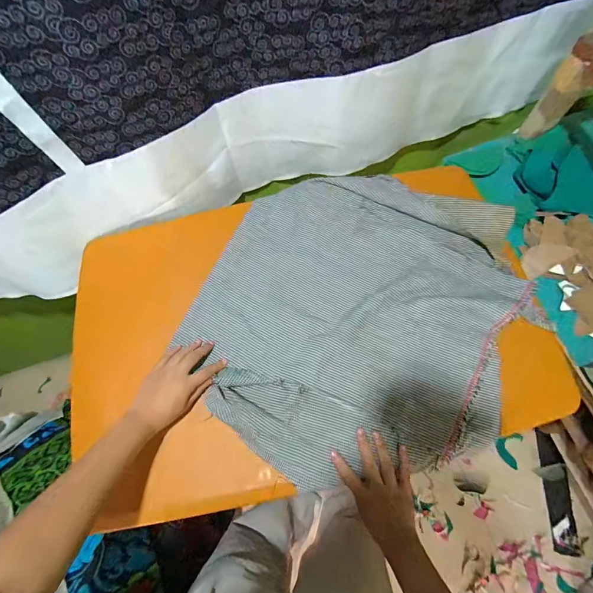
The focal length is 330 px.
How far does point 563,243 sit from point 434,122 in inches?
13.78

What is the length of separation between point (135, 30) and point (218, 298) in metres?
0.36

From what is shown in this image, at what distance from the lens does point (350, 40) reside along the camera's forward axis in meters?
0.47

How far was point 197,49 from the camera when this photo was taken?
43.3cm

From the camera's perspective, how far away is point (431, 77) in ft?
1.94

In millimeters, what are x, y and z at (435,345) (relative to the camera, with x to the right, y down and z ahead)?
(218, 77, 520)

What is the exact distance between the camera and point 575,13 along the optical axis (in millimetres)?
579

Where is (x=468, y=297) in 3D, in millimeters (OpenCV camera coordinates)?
(276, 2, 532)

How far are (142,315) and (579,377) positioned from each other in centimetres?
87.2

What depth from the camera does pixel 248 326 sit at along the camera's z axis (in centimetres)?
55.3

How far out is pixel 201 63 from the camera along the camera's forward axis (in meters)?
0.45

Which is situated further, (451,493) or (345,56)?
(451,493)

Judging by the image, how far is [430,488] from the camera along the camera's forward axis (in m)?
1.06

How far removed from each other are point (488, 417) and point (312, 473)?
0.865ft

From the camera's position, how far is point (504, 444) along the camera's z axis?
3.481 feet

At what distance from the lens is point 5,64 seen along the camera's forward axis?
1.141 ft

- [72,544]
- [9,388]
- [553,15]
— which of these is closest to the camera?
[72,544]

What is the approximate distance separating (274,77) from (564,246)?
609 mm

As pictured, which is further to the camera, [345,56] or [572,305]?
[572,305]

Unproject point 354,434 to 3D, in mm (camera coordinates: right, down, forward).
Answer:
(83, 197, 474)

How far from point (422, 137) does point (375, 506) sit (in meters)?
0.70

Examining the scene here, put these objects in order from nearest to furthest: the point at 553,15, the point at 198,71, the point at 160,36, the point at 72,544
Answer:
the point at 72,544, the point at 160,36, the point at 198,71, the point at 553,15

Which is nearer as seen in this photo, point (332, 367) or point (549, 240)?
point (332, 367)
